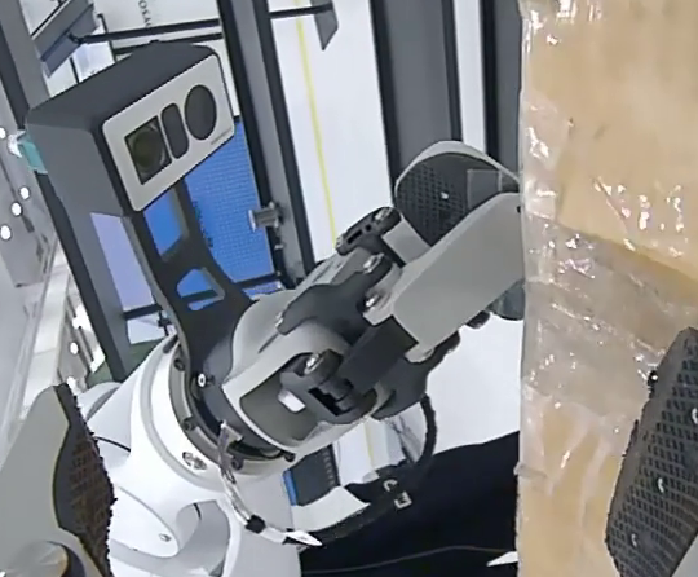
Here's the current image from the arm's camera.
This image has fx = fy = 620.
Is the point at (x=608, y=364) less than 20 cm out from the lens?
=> yes
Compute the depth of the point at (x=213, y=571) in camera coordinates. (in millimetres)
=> 325 mm
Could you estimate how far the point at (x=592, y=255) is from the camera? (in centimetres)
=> 12.8 cm
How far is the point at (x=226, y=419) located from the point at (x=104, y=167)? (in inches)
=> 4.1 in
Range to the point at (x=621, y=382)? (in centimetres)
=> 13.0 cm
